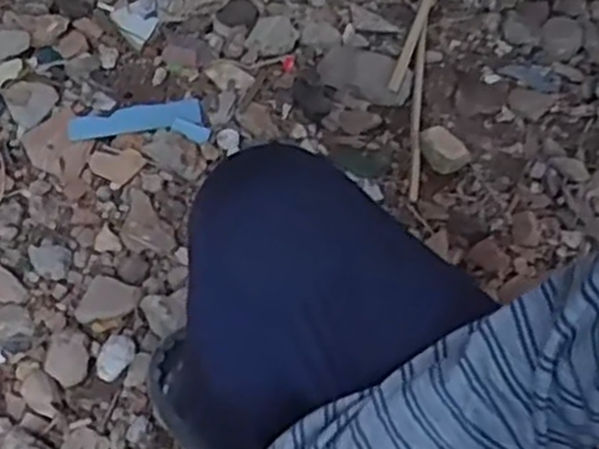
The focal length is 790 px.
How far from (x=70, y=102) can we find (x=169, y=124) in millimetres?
167

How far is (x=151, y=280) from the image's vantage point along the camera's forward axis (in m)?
1.031

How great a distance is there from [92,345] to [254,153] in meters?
0.523

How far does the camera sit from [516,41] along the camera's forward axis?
1316 millimetres

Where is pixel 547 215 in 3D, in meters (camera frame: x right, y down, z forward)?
(0.337, -0.017, 1.163)

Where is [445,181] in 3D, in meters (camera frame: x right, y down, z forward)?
(0.204, -0.064, 1.168)

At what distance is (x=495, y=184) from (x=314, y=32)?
1.194 feet

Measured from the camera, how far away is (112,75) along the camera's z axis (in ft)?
3.966

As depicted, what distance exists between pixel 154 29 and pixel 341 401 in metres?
0.863

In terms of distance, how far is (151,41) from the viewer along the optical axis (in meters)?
1.240

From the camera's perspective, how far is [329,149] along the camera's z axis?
1.177m

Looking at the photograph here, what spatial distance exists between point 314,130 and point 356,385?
2.275 ft

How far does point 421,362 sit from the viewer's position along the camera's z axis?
1.731ft

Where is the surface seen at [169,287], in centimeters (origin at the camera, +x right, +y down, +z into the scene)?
(-17.2, 8.1, 102.7)

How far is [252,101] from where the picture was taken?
3.930 ft

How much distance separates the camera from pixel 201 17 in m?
1.256

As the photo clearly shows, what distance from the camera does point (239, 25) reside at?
4.109 feet

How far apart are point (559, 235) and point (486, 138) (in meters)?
0.181
